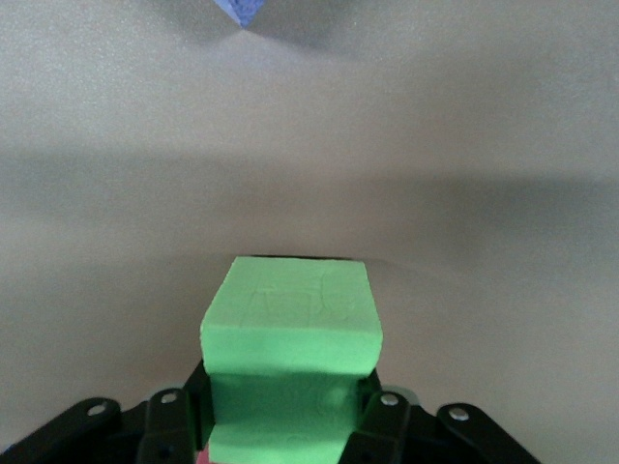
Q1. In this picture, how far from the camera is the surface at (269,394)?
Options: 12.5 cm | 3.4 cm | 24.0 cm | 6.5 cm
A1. 12.5 cm

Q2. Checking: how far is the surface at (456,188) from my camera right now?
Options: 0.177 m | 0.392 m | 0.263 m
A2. 0.177 m

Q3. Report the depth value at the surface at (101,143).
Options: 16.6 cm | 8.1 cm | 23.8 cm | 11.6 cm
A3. 16.6 cm

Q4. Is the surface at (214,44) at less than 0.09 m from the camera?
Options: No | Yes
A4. No

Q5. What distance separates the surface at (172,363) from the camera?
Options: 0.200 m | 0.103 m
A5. 0.200 m

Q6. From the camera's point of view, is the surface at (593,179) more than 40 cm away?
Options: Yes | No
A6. No

